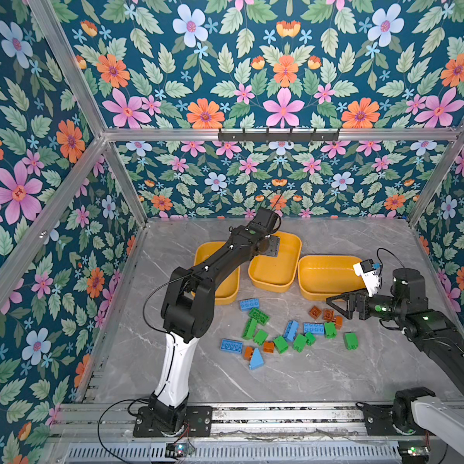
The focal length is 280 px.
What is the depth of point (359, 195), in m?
1.17
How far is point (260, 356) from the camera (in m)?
0.83
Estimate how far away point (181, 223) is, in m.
1.22
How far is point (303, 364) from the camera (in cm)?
85.3
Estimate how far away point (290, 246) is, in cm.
112.3
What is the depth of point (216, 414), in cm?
76.4
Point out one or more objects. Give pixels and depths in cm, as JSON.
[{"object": "blue lego brick", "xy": [247, 304], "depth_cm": 95.6}, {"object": "blue sloped lego brick", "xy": [256, 362], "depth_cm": 83.0}, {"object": "green lego brick", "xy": [351, 341], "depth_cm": 89.1}, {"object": "brown lego brick", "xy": [269, 346], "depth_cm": 87.5}, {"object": "green lego brick", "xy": [329, 327], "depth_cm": 89.6}, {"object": "blue lego brick", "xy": [290, 330], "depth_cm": 88.1}]
